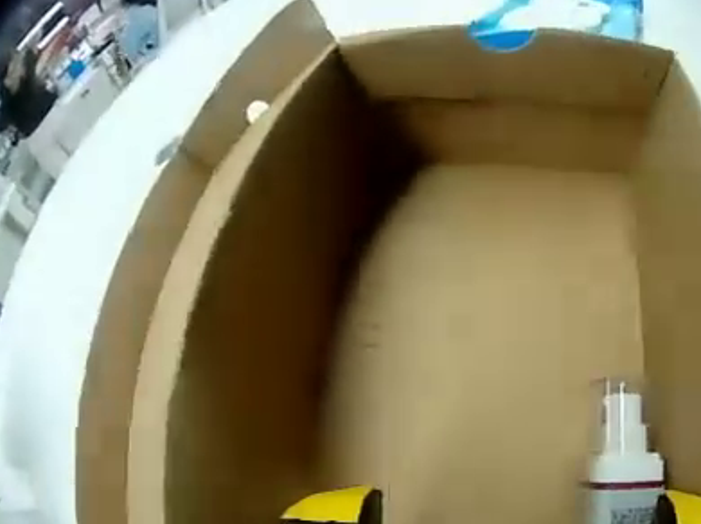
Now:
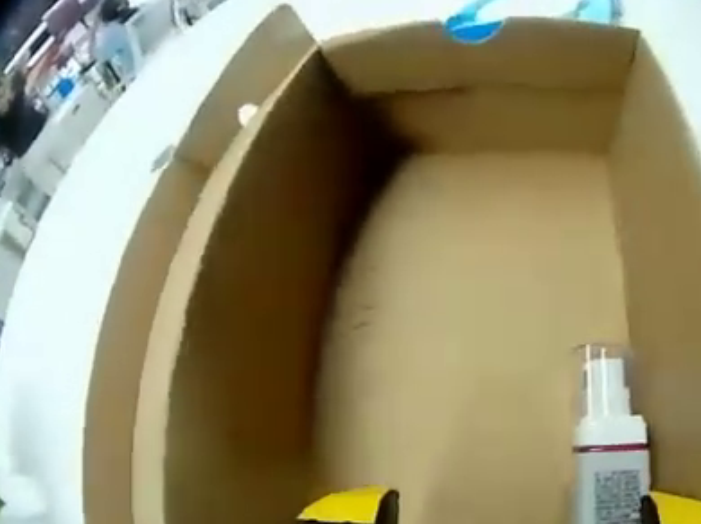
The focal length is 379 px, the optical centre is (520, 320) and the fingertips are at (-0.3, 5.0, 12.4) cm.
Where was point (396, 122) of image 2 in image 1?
[413, 130]
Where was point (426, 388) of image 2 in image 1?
[437, 402]
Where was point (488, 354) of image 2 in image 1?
[501, 372]
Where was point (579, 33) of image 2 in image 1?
[613, 49]
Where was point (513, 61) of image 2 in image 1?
[539, 74]
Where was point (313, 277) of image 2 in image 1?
[322, 282]
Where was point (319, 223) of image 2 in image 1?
[330, 228]
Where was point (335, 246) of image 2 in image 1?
[346, 253]
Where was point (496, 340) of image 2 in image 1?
[511, 359]
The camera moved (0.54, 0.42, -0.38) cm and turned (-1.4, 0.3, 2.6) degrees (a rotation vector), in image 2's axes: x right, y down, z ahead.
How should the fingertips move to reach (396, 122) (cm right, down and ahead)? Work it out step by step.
Same point in image 1: (413, 130)
Lens distortion: too large to triangulate
Depth by eye ~ 17.9 cm
Right of the camera ~ -6.8 cm
Down from the camera ~ -10.8 cm
Offset = (right, down, depth) - fingertips = (-6.8, -10.8, 17.9) - (-0.3, 5.0, 12.4) = (-6.5, -15.8, 5.5) cm
Between the fingers? no
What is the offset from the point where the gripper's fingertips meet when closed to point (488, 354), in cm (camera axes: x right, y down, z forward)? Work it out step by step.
Same point in image 1: (501, 372)
Lens distortion: too large to triangulate
Depth by eye ~ 16.6 cm
Right of the camera = (x - centre x) * depth / focal length = (488 - 520) * 16.6 / 379 = -1.4 cm
Down from the camera = (y - centre y) * depth / focal length = (354 - 320) * 16.6 / 379 = 1.5 cm
Offset = (right, down, depth) - fingertips = (-1.4, 1.5, 16.6) - (-0.3, 5.0, 12.4) = (-1.1, -3.5, 4.2) cm
Between the fingers? no
